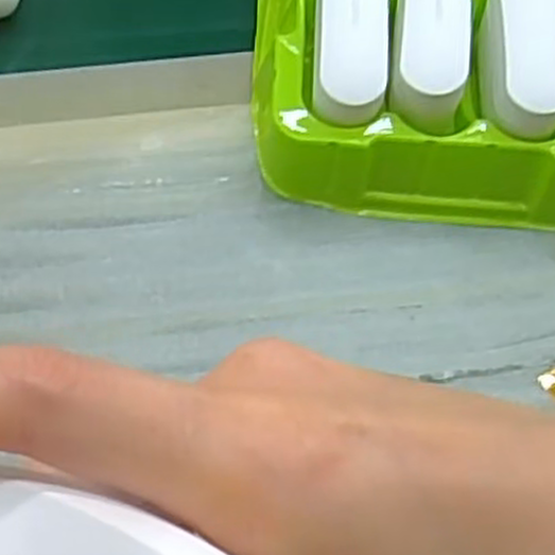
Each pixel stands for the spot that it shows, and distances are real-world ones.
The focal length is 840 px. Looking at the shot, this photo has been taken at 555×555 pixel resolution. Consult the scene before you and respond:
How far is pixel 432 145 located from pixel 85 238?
0.401 feet

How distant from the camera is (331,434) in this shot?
12.6cm

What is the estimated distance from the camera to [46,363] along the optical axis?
11.9 centimetres

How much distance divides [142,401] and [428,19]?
205 mm

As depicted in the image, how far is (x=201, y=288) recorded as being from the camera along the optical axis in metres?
0.287

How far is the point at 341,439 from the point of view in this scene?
0.416 feet

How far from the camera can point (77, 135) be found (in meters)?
0.309

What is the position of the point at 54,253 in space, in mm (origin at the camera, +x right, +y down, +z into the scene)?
(-78, -8, 288)

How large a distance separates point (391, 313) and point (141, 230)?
0.299 ft

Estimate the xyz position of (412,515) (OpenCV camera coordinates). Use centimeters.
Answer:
(2.0, 3.5, 12.4)

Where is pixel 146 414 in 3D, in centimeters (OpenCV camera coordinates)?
(-1.9, 2.0, 11.9)

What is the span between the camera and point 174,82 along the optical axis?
329 millimetres

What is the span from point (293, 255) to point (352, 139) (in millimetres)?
44

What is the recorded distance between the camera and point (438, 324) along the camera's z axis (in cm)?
28.5

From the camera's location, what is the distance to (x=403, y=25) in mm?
284

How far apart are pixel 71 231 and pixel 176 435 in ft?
0.611

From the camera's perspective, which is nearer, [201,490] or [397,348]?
[201,490]

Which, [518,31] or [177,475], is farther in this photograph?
[518,31]

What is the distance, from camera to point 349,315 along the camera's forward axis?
28.3cm

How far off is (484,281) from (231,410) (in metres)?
0.185

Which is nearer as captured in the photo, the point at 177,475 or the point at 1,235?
the point at 177,475
